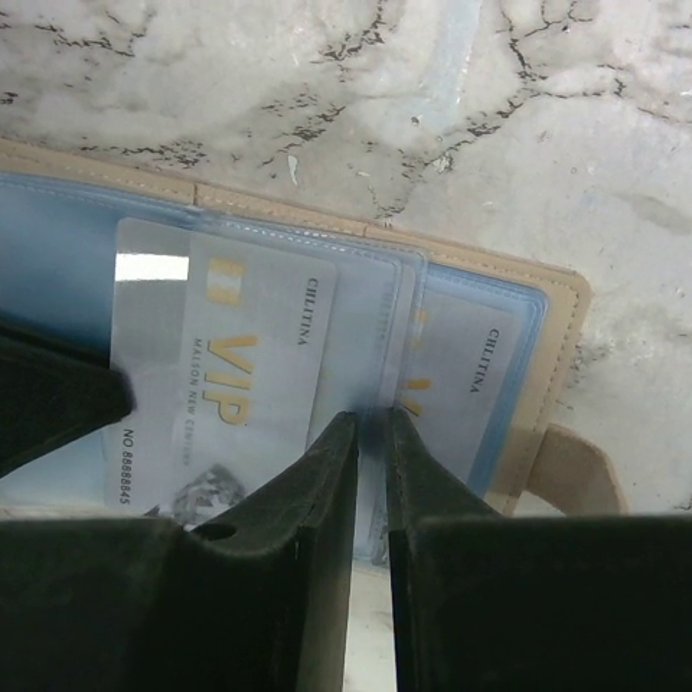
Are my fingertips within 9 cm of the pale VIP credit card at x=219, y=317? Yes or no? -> yes
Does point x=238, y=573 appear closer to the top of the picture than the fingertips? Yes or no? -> no
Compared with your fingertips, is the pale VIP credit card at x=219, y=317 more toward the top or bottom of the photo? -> top
